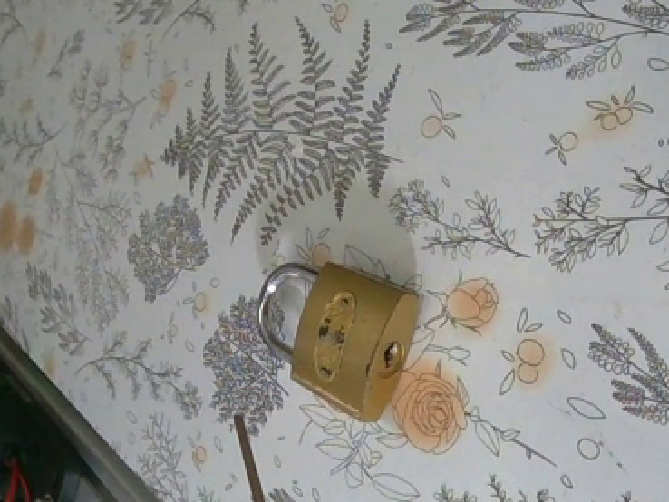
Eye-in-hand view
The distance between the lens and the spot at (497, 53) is 24.2 cm.
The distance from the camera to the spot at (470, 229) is 23.9 cm.
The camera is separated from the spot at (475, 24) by 25.0 cm.
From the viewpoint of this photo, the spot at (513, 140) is 23.3 cm away.
